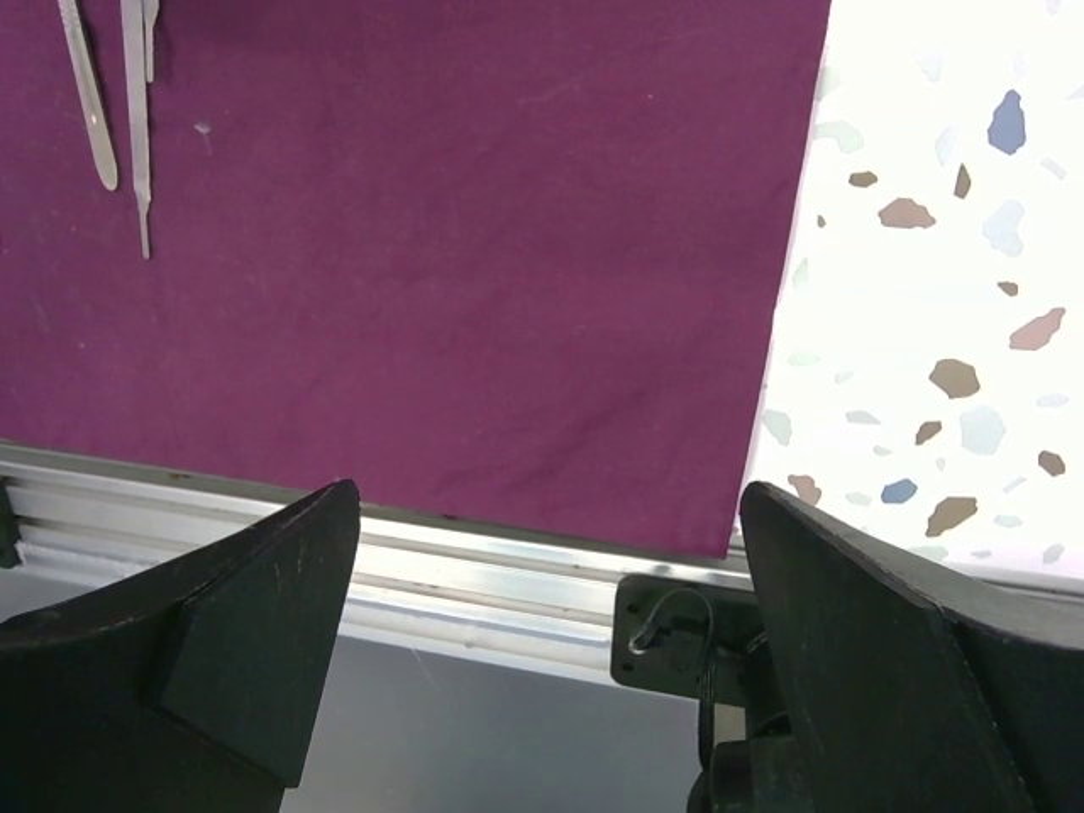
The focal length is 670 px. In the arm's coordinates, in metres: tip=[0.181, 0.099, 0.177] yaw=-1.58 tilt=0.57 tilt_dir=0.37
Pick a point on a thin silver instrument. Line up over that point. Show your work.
Thin silver instrument: at (80, 55)
Spot straight below the gripper: (639, 331)
Error right in the image: about -0.265 m
Error up in the image: about 0.122 m
Image right, in the arm's axes = (cos(yaw), sin(yaw)) = (cos(-1.58), sin(-1.58)) = (-0.009, -1.000)
Image up, in the arm's axes = (-sin(yaw), cos(yaw)) = (1.000, -0.009)
Move = error right * image right + error up * image up = -0.265 * (-0.009, -1.000) + 0.122 * (1.000, -0.009) = (0.124, 0.264) m
New position = tip + move = (0.181, 0.099) + (0.124, 0.264) = (0.305, 0.363) m
Length of the move = sqrt(0.124^2 + 0.264^2) = 0.292 m
Lined up to begin with (within 0.02 m)? 0.292 >= 0.02, so no
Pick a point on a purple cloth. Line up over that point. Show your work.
Purple cloth: at (468, 237)
Spot straight below the gripper: (639, 331)
Error right in the image: about -0.079 m
Error up in the image: about 0.040 m
Image right, in the arm's axes = (cos(yaw), sin(yaw)) = (cos(-1.58), sin(-1.58)) = (-0.009, -1.000)
Image up, in the arm's axes = (-sin(yaw), cos(yaw)) = (1.000, -0.009)
Move = error right * image right + error up * image up = -0.079 * (-0.009, -1.000) + 0.040 * (1.000, -0.009) = (0.041, 0.079) m
New position = tip + move = (0.181, 0.099) + (0.041, 0.079) = (0.222, 0.178) m
Length of the move = sqrt(0.041^2 + 0.079^2) = 0.089 m
Lined up to begin with (within 0.02 m)? 0.089 >= 0.02, so no
